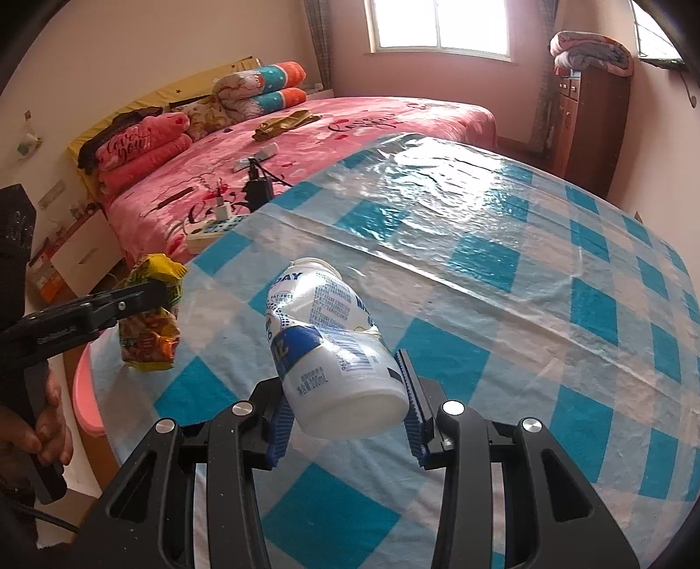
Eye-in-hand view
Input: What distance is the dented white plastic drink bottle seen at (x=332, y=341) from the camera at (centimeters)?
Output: 8.6 cm.
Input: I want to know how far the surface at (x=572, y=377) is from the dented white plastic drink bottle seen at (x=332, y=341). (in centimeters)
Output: My estimate is 16.4 cm.
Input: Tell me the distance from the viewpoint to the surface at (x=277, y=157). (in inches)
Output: I'd estimate 29.7 in.
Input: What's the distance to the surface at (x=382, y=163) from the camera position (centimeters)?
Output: 33.9 cm.
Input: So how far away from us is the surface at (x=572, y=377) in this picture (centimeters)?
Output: It's roughly 12.7 cm from the lens.
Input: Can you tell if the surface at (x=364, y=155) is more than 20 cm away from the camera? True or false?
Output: True
